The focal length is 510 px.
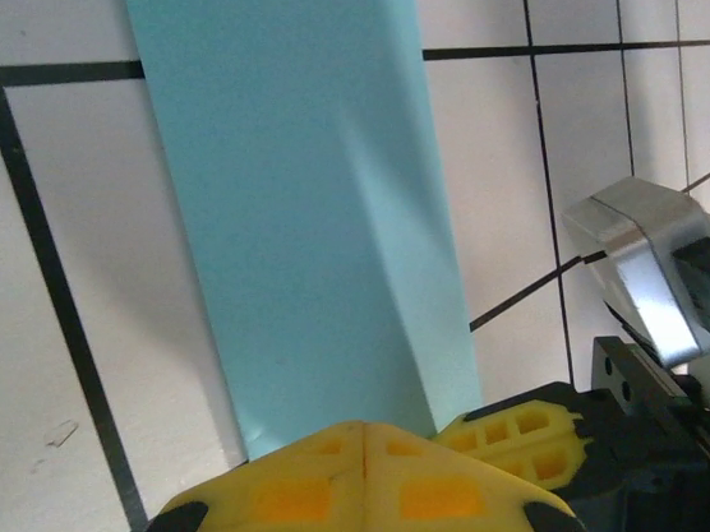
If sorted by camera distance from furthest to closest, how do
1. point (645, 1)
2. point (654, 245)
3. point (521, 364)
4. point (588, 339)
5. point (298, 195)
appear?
point (645, 1) > point (588, 339) > point (521, 364) > point (298, 195) > point (654, 245)

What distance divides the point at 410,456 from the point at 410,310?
95mm

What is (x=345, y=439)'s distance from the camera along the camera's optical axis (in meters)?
0.083

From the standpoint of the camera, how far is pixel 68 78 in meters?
0.101

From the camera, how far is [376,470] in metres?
0.072

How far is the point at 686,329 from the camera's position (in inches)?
4.71

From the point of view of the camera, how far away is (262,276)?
132 millimetres

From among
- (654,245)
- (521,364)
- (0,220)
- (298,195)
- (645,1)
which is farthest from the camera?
(645,1)

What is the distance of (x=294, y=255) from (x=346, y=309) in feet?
0.082

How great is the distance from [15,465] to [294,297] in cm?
7.2

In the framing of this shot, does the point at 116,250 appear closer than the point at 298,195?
Yes

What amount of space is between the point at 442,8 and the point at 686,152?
0.910 feet

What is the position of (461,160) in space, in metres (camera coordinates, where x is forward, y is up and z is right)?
(0.187, 0.039, 0.039)

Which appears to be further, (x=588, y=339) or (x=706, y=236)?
(x=588, y=339)

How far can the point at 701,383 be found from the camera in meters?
0.146

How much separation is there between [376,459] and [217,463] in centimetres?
6.6

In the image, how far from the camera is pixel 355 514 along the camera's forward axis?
0.062 meters

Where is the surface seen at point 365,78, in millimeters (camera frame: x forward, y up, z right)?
(154, 57, 3)

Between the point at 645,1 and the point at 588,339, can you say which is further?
the point at 645,1

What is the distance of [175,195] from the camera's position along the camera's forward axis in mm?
116

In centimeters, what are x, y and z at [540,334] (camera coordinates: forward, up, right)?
(23.0, -3.1, 8.4)

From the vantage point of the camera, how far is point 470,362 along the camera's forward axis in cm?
19.5

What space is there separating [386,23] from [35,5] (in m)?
0.099
